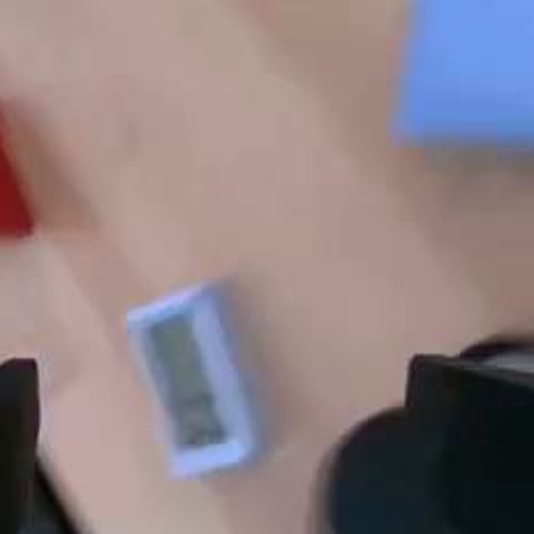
Q: Suppose the black cylinder at [421, 530] gets bumped leftward in the photo. Does that move it toward the centre? Answer in JSON.
A: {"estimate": "yes"}
Q: Starting from the centre of the picture, which direction leads toward the black cylinder at [421, 530], right or left? Answer in JSON.
A: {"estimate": "right"}
